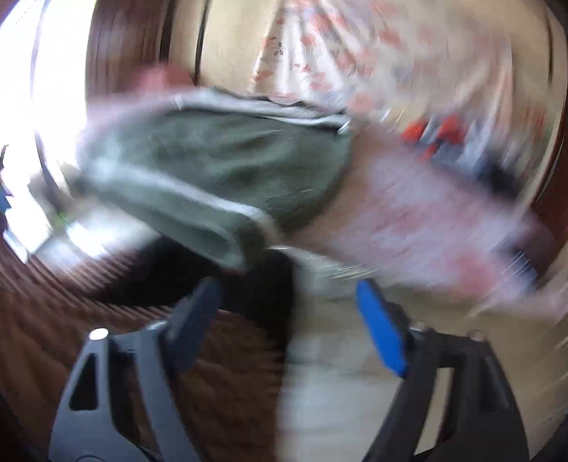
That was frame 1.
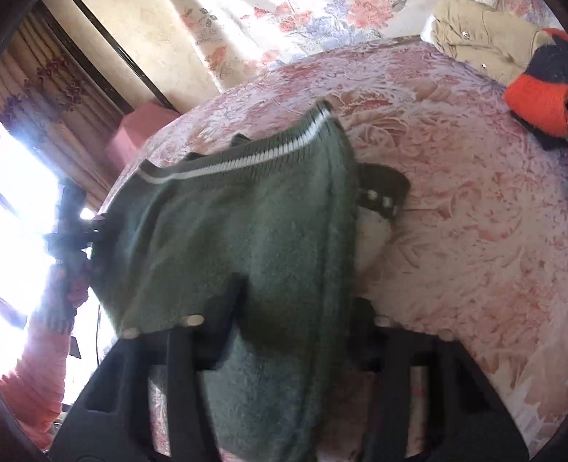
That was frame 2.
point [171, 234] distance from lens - 19.2 cm
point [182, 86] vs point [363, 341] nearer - point [363, 341]
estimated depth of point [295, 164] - 15.4 cm
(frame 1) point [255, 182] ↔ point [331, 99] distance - 94.7 cm
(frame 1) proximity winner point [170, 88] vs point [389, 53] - point [389, 53]
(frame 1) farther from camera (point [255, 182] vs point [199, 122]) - point [199, 122]
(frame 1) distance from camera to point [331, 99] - 89.3 cm
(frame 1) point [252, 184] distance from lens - 17.0 cm
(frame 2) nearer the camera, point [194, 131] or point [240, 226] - point [240, 226]
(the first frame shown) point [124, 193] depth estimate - 17.3 cm
